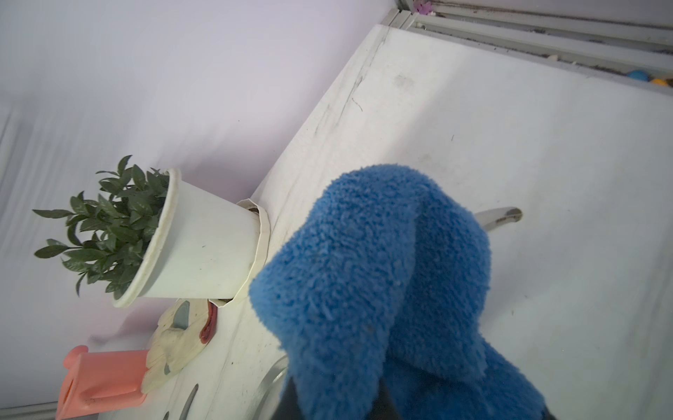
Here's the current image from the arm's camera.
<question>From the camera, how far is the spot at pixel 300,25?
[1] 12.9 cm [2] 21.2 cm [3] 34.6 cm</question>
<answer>3</answer>
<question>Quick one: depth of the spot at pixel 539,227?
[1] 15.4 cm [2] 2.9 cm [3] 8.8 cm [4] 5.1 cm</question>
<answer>1</answer>
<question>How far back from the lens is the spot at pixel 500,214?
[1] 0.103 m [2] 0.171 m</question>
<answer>2</answer>
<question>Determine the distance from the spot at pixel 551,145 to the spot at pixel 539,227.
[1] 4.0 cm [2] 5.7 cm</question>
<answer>2</answer>
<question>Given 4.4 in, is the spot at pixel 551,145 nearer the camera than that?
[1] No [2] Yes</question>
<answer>1</answer>
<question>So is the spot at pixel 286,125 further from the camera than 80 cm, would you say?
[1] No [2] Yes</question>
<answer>1</answer>
